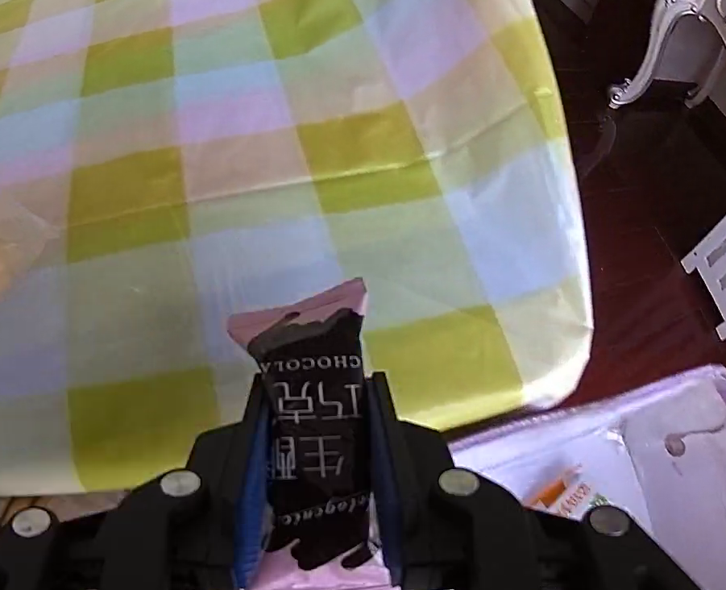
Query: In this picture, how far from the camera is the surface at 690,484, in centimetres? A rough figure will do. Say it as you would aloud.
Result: twenty-seven centimetres
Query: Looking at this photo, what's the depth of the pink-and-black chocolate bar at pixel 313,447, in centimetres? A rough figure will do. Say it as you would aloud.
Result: ten centimetres
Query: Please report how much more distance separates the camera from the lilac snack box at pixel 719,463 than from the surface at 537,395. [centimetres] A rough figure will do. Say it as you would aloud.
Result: five centimetres
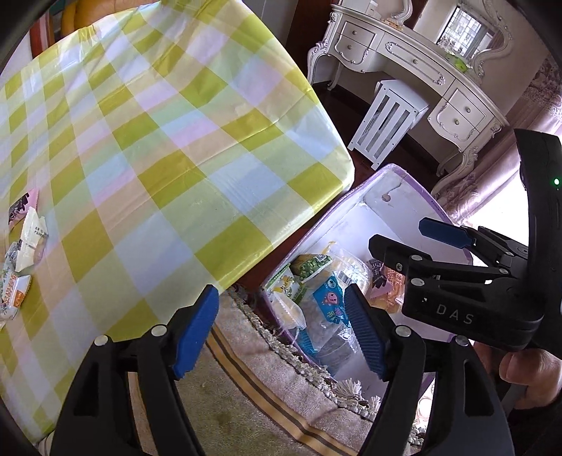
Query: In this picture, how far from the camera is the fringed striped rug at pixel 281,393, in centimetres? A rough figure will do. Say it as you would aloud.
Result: eleven centimetres
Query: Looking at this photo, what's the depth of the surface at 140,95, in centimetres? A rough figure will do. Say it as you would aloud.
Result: twenty-three centimetres
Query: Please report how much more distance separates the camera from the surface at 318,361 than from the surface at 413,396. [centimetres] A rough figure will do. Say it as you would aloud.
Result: twenty-two centimetres
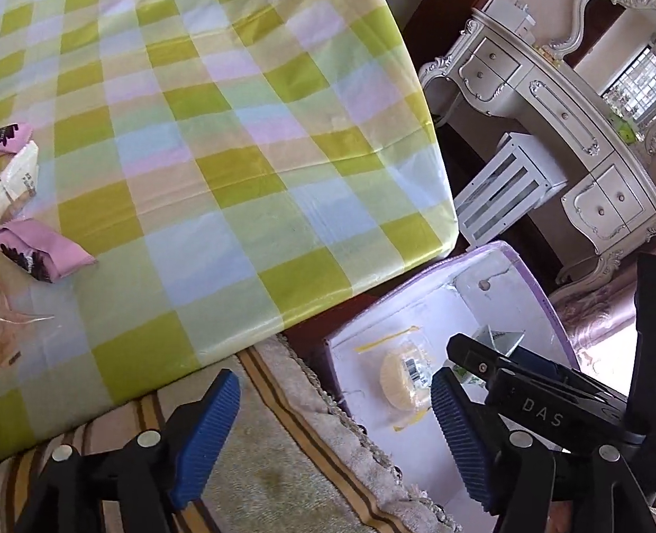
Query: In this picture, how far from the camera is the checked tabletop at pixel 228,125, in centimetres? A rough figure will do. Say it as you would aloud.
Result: twenty-seven centimetres
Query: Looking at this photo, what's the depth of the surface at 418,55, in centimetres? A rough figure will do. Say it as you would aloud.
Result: one hundred thirty-three centimetres
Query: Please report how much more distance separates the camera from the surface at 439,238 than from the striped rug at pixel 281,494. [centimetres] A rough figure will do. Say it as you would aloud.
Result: eighteen centimetres
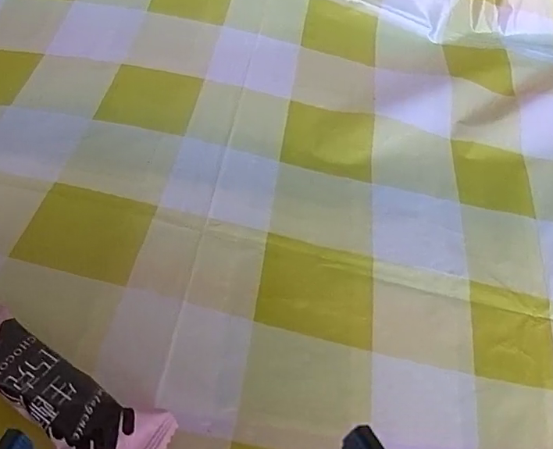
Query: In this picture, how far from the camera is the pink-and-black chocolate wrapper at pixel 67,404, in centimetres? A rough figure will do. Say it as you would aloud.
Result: thirteen centimetres
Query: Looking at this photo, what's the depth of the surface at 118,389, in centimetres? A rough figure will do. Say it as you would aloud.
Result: sixteen centimetres
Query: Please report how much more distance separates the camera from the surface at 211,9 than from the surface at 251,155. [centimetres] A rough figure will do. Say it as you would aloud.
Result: five centimetres
